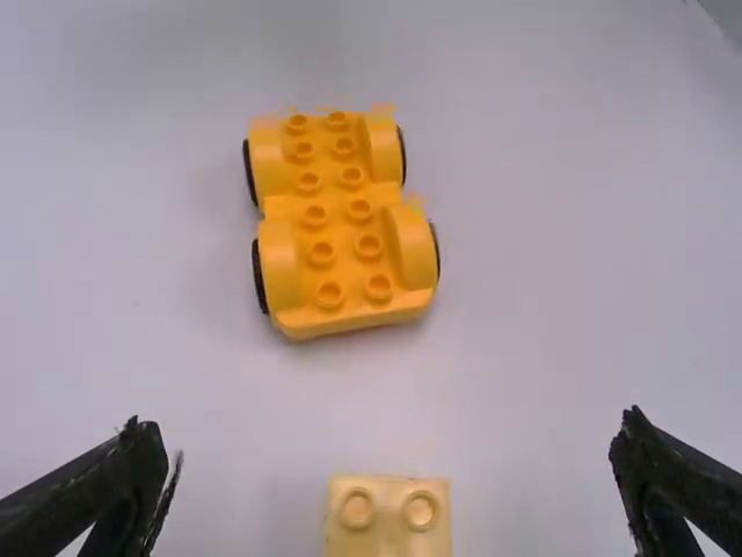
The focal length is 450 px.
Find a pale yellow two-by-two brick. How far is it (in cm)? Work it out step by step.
Position in the image: (387, 519)
Opposite edges: (327, 516), (450, 516)
Size in pixels = 450 − 327 = 123 px
True size ≈ 3.1 cm
Depth = focal length × true size ÷ size in pixels = 450 × 3.1 ÷ 123 = 11.3 cm
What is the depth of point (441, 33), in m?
0.260
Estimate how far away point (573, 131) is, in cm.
22.4
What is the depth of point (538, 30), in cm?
26.8
